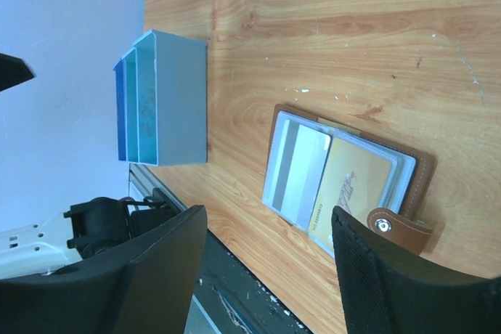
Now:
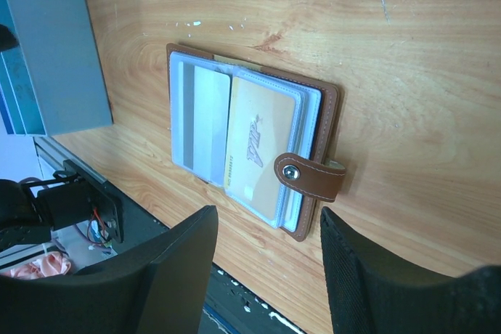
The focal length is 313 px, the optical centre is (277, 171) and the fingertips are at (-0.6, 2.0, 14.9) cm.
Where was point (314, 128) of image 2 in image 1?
[406, 189]
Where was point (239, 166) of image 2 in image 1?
[327, 214]
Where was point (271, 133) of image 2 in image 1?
[364, 189]
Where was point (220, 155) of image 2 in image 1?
[309, 202]
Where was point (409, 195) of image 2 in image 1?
[495, 262]
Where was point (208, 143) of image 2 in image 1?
[299, 190]
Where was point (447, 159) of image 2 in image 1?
out of view
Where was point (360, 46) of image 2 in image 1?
[456, 125]
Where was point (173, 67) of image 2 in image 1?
[278, 123]
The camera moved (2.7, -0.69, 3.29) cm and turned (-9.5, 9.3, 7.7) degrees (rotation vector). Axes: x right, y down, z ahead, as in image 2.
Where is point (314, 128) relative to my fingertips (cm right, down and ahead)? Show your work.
Same point in image 1: (406, 189)
Lens distortion: small
Corrected for the turn = (406, 189) rotated by (9.5, -9.3, -7.7) degrees = (348, 124)
Shift in x = 348 - 314 = 34 px
Pixels from centre = 348 - 277 = 71 px
Depth = (focal length × move right - pixels from centre × move ahead) / shift = (313 × 2.7 - 71 × 3.29) / 34 = (845.1 - 233.59) / 34 = 611.51 / 34 = 18.0 cm
Right of the camera = (x - centre x) × depth / focal length = (314 - 277) × 18.0 / 313 = 2.1 cm
Down from the camera = (y - centre y) × depth / focal length = (128 - 171) × 18.0 / 313 = -2.5 cm
Offset = (right, down, depth) - fingertips = (2.1, -2.5, 18.0) - (-0.6, 2.0, 14.9) = (2.7, -4.5, 3.1) cm
Between the fingers? no
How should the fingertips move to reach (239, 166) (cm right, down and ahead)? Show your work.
Same point in image 1: (327, 214)
Lens distortion: small
Corrected for the turn = (327, 214) rotated by (9.5, -9.3, -7.7) degrees = (277, 158)
Shift in x = 277 - 239 = 38 px
Pixels from centre = 277 - 277 = 0 px
Depth = (focal length × move right - pixels from centre × move ahead) / shift = (313 × 2.7 - 0 × 3.29) / 38 = (845.1 - 0) / 38 = 845.1 / 38 = 22.2 cm
Right of the camera = (x - centre x) × depth / focal length = (239 - 277) × 22.2 / 313 = -2.7 cm
Down from the camera = (y - centre y) × depth / focal length = (166 - 171) × 22.2 / 313 = -0.4 cm
Offset = (right, down, depth) - fingertips = (-2.7, -0.4, 22.2) - (-0.6, 2.0, 14.9) = (-2.1, -2.4, 7.3) cm
Between the fingers? no
